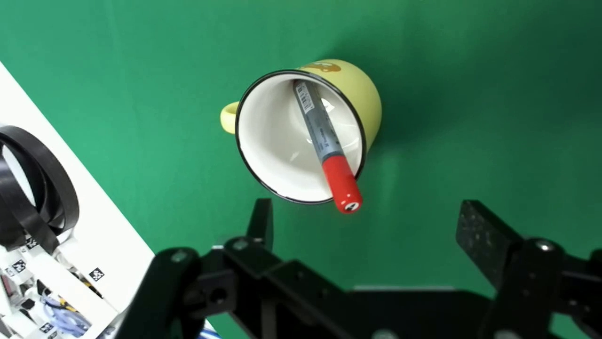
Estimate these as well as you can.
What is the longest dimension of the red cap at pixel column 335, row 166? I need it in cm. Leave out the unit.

3.9

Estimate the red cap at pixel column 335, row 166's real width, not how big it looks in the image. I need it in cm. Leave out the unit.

1.7

